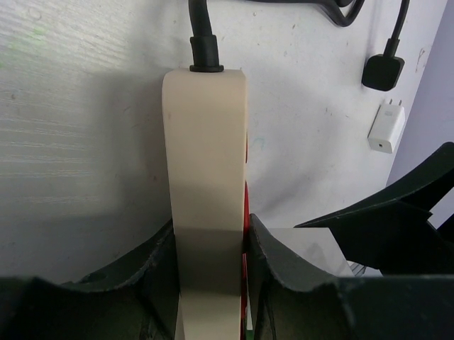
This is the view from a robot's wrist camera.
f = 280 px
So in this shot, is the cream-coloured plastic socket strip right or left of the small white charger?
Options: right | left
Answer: left
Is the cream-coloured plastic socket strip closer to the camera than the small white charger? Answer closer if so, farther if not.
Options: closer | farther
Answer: closer
